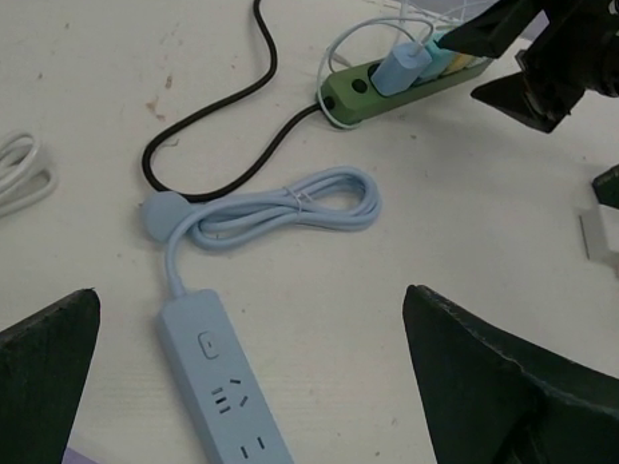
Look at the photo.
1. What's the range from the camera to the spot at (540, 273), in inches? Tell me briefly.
Approximately 21.2 inches.
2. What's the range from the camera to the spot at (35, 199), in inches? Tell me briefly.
Approximately 14.6 inches.
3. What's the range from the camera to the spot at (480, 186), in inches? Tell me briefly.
Approximately 21.9 inches.
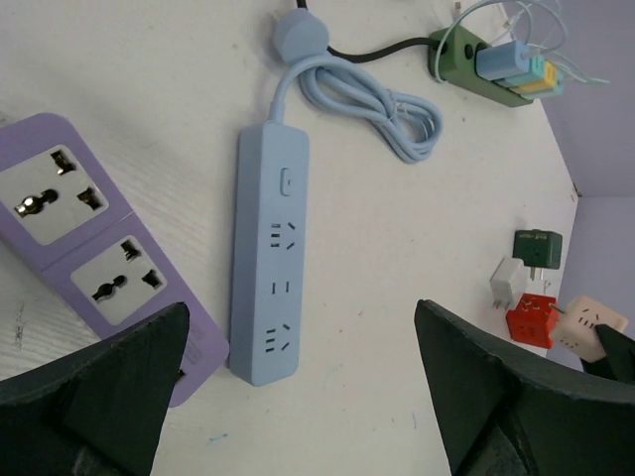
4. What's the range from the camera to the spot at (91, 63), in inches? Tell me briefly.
Approximately 7.9 inches.
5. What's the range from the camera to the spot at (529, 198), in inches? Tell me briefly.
Approximately 25.9 inches.
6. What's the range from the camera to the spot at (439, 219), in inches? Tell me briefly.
Approximately 17.8 inches.
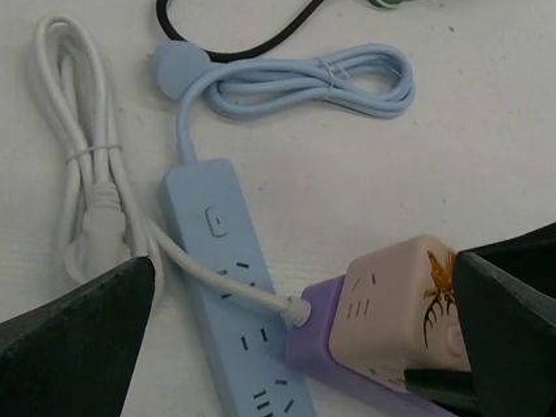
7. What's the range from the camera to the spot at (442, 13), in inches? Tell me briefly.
Approximately 18.7 inches.
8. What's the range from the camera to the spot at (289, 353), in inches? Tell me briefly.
Approximately 11.2 inches.
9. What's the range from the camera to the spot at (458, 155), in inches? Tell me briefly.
Approximately 17.1 inches.
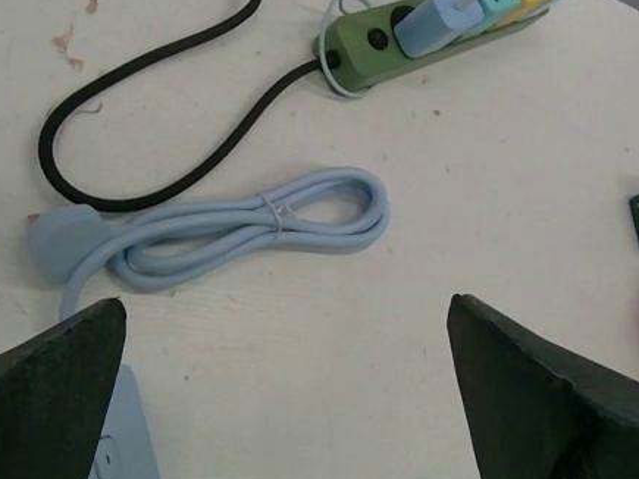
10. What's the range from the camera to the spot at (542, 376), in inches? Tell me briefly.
Approximately 3.6 inches.
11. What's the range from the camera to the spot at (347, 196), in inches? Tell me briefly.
Approximately 14.9 inches.
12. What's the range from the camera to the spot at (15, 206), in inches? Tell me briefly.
Approximately 11.1 inches.
